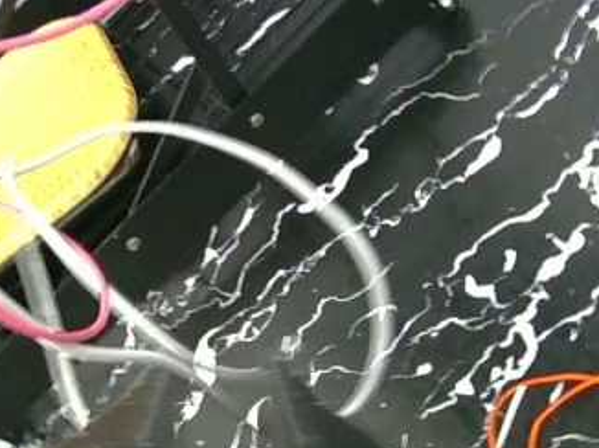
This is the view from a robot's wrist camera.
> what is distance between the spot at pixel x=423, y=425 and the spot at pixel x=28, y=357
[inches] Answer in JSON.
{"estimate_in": 8.3}
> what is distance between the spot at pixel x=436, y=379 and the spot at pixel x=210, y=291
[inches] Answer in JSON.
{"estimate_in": 5.6}
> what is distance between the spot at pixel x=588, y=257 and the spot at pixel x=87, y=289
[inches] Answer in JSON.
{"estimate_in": 9.9}
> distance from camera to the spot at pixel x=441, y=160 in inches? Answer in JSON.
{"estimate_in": 16.0}
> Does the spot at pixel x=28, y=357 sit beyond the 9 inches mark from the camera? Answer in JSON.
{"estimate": true}
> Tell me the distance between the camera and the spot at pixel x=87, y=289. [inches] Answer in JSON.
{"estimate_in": 14.9}
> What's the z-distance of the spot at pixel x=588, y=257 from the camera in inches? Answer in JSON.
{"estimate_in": 13.7}
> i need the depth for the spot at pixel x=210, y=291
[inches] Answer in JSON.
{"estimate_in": 16.5}
